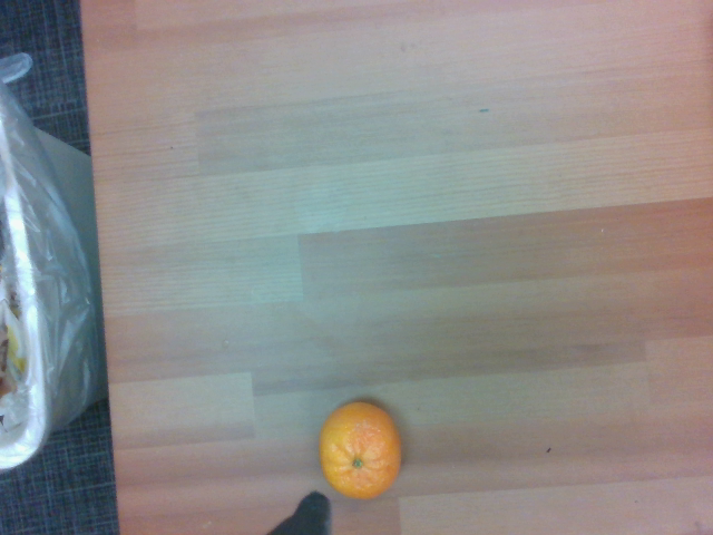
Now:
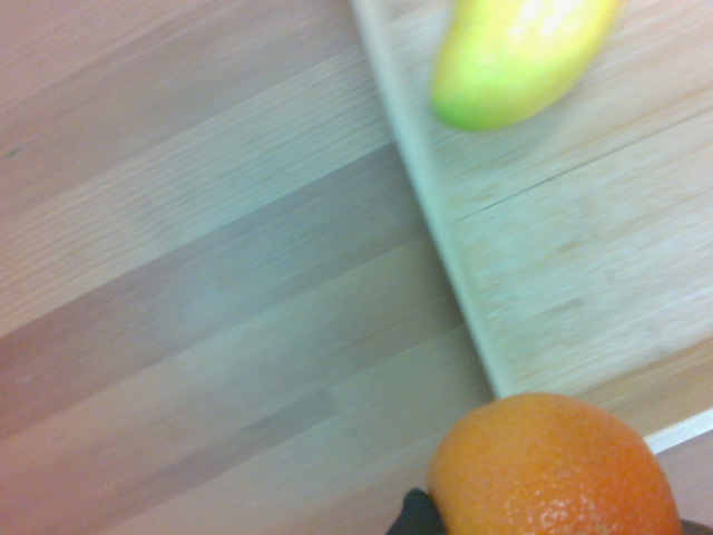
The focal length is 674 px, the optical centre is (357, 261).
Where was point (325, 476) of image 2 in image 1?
[620, 402]
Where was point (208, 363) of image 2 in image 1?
[568, 295]
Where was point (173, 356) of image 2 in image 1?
[546, 281]
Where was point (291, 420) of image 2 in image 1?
[610, 354]
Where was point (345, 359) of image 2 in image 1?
[664, 326]
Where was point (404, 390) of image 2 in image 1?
[698, 362]
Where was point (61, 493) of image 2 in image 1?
[429, 347]
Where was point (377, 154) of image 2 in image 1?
out of view
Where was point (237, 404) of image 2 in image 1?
[577, 329]
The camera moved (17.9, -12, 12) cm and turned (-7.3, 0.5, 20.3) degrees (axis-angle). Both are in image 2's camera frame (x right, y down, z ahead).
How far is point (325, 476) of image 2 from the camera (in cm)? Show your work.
Match in image 1: (620, 402)
Lens distortion: small
Without the rotation = (620, 402) rotated by (7.3, -0.5, -20.3) degrees = (628, 219)
Shift in x = 628 - 325 = 303 px
Pixels from centre = 628 - 357 = 271 px
Depth = (focal length · move right - pixels from centre · move ahead) / shift = (674 · 17.9 - 271 · 12) / 303 = (12064.6 - 3252) / 303 = 8812.6 / 303 = 29.1 cm
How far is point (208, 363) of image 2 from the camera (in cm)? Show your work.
Match in image 1: (568, 295)
Lens distortion: small
Without the rotation = (568, 295) rotated by (7.3, -0.5, -20.3) degrees = (547, 136)
Shift in x = 547 - 208 = 339 px
Pixels from centre = 547 - 357 = 190 px
Depth = (focal length · move right - pixels from centre · move ahead) / shift = (674 · 17.9 - 190 · 12) / 339 = (12064.6 - 2280) / 339 = 9784.6 / 339 = 28.9 cm
